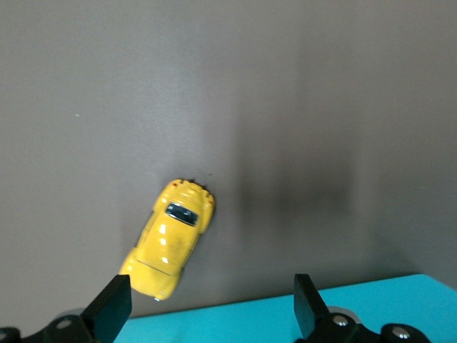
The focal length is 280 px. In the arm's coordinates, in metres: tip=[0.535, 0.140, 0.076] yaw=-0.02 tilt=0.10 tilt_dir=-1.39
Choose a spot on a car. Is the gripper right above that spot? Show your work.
Car: pixel (169, 238)
Where the gripper would land: (217, 227)
Error right in the image ≈ -0.035 m
Error up in the image ≈ 0.007 m, after correcting for the viewing angle (in raw pixels, the point is below the landing spot)
Image right, in the arm's axes = (cos(yaw), sin(yaw)) = (cos(-0.02), sin(-0.02)) = (1.000, -0.020)
Image up, in the arm's axes = (-sin(yaw), cos(yaw)) = (0.020, 1.000)
Move = error right * image right + error up * image up = -0.035 * (1.000, -0.020) + 0.007 * (0.020, 1.000) = (-0.035, 0.008) m
New position = tip + move = (0.535, 0.140) + (-0.035, 0.008) = (0.500, 0.148) m
Length of the move = sqrt((-0.035)^2 + 0.008^2) = 0.036 m
Lined up (within 0.02 m)? 0.036 >= 0.02, so no
